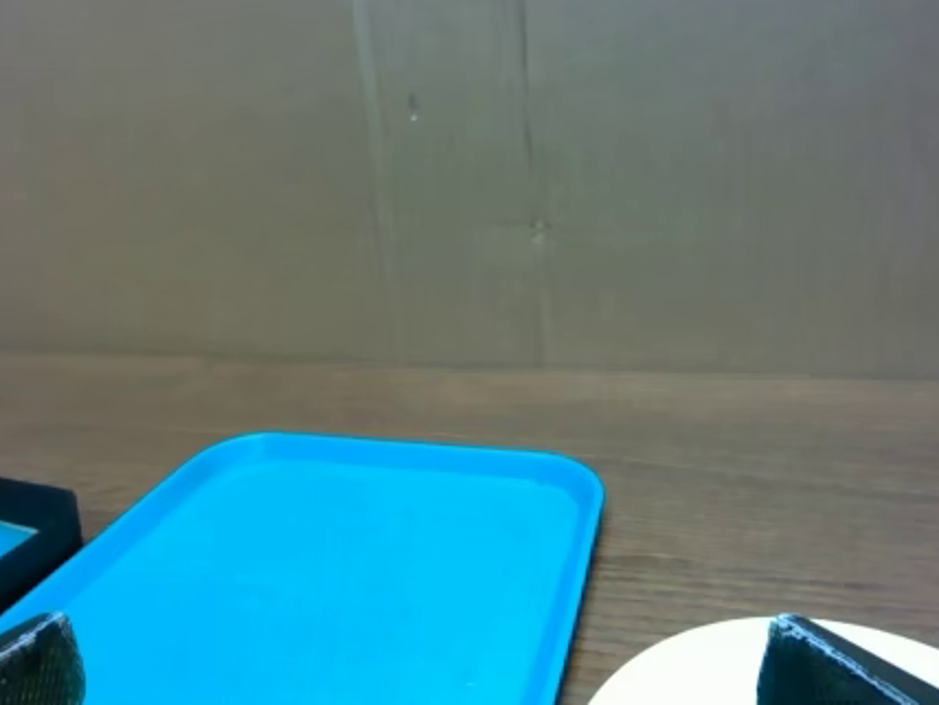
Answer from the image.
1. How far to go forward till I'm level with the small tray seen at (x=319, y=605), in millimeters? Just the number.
225
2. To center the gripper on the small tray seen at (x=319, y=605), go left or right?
left
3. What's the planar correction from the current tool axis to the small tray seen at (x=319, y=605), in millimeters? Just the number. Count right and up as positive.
[-54, -190]
